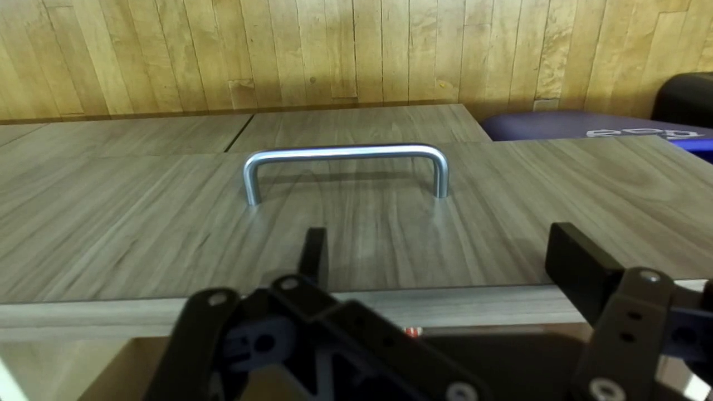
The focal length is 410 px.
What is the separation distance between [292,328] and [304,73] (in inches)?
33.97

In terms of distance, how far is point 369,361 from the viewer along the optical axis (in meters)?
0.080

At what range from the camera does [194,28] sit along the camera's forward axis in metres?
0.863

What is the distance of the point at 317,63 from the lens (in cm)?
89.7

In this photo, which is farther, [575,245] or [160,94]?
[160,94]

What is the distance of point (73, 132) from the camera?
0.799 m

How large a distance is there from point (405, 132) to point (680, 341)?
615mm

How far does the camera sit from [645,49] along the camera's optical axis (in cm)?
88.6

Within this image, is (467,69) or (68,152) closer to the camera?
(68,152)

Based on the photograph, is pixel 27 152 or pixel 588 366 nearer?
pixel 588 366

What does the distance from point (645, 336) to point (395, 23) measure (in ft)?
2.856

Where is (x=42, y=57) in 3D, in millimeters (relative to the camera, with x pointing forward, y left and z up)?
(889, 694, 303)

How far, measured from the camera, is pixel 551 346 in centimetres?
9.0

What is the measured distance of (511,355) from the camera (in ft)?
0.286

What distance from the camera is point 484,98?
36.80 inches

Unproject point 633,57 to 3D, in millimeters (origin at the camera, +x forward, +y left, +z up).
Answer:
(894, -600, 304)

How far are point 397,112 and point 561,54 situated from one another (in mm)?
397
